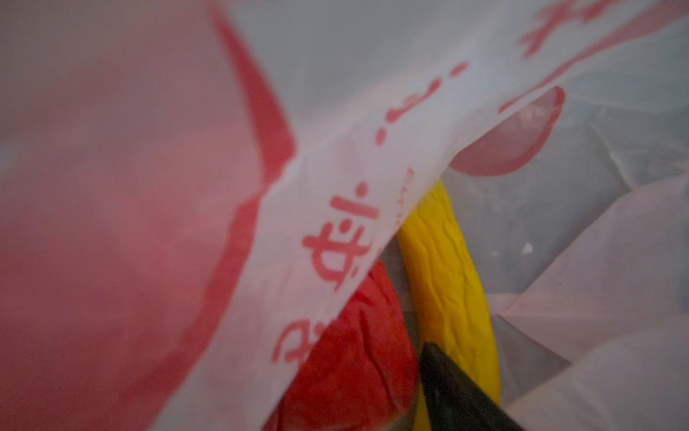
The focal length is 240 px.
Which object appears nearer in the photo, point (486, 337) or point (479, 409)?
point (479, 409)

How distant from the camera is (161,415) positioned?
0.063 meters

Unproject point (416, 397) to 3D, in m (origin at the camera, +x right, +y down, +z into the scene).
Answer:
(0.034, 0.066, 0.093)

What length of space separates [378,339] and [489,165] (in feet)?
0.346

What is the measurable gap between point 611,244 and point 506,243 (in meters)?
0.049

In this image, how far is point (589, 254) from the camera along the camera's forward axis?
0.121m

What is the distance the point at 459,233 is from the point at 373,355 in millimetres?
62

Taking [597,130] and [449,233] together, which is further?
[597,130]

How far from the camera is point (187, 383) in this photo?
0.072 metres

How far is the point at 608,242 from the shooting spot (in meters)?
0.120

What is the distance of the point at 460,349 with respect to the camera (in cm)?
9.1

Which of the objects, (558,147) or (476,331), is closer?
(476,331)

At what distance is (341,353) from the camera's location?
3.56 inches

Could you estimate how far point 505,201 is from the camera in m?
0.128

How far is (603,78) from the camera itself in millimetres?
131

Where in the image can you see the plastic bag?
[336, 194]

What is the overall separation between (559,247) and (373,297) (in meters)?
0.104

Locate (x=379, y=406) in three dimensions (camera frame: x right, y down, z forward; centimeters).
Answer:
(1.8, 6.5, 8.8)

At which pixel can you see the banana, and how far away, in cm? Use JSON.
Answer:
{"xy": [447, 284], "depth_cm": 9.8}
